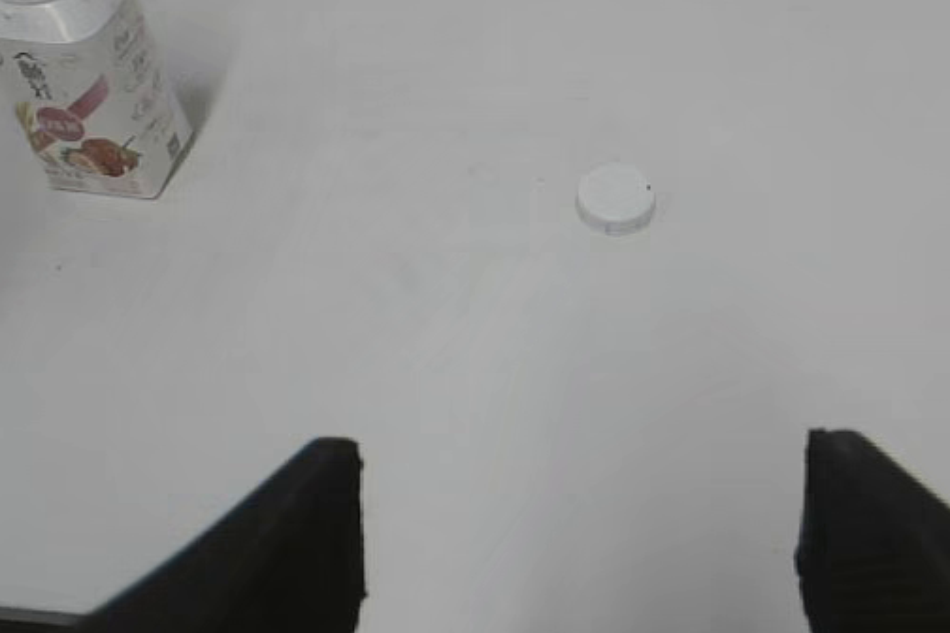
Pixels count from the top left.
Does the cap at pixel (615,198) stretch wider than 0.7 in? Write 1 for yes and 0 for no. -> 1
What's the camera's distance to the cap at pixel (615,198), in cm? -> 46.3 cm
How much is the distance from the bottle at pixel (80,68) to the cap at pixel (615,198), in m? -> 0.245 m
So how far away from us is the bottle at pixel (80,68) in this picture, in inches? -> 15.8 in
